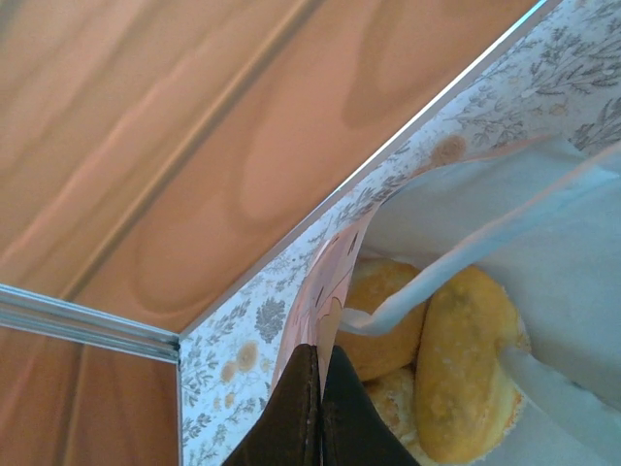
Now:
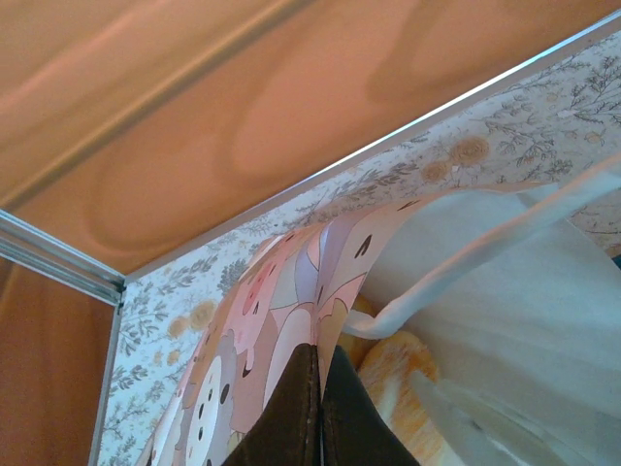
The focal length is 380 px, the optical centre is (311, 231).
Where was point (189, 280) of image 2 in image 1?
[230, 326]
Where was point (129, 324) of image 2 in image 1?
[188, 378]
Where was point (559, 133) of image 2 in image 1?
[525, 113]
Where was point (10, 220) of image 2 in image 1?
[73, 309]
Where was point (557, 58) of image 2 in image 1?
[511, 42]
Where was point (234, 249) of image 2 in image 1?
[262, 289]
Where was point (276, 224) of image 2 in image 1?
[293, 259]
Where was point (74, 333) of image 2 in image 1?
[145, 395]
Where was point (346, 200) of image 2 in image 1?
[349, 222]
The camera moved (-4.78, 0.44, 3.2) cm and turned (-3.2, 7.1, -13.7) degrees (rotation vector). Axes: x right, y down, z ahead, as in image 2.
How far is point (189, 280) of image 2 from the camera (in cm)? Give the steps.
Same point in image 1: (230, 326)
Lens distortion: small
With the camera's turn undone = (230, 326) rotated by (3.2, -7.1, 13.7) degrees = (162, 279)
Parallax in x = 162 - 189 = -27 px
Pixels from centre = 162 - 311 = -149 px
Depth = (focal length × move right - pixels from centre × move ahead) / parallax = (380 × (-4.78) - (-149) × 3.2) / (-27) = (-1816.4 - (-476.8)) / (-27) = -1339.6 / (-27) = 49.6 cm
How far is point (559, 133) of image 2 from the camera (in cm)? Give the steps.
Same point in image 1: (525, 113)
Lens distortion: small
With the camera's turn undone = (525, 113) rotated by (3.2, -7.1, 13.7) degrees = (492, 144)
Parallax in x = 492 - 559 = -67 px
Pixels from centre = 492 - 311 = 181 px
Depth = (focal length × move right - pixels from centre × move ahead) / parallax = (380 × (-4.78) - 181 × 3.2) / (-67) = (-1816.4 - 579.2) / (-67) = -2395.6 / (-67) = 35.8 cm
